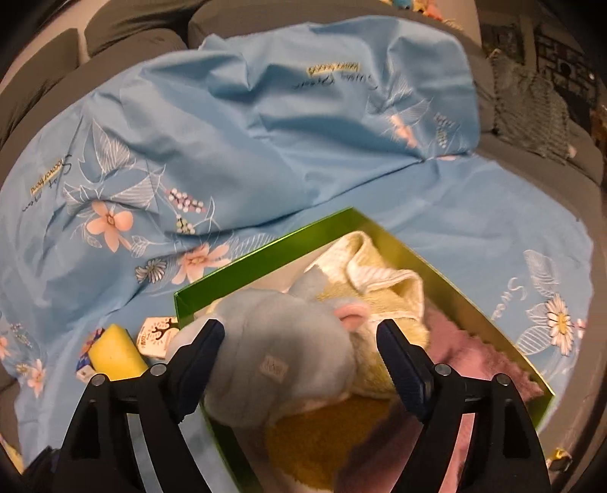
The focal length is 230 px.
the surface at column 263, row 231 depth estimate (cm): 36.4
foreground pick, the surface at column 387, row 181 vs the surface at column 488, row 297: surface at column 488, row 297
Distance (the surface at column 251, row 81, the surface at column 263, row 231) (cm): 24.4
the surface at column 251, row 81 camera depth (cm): 27.5
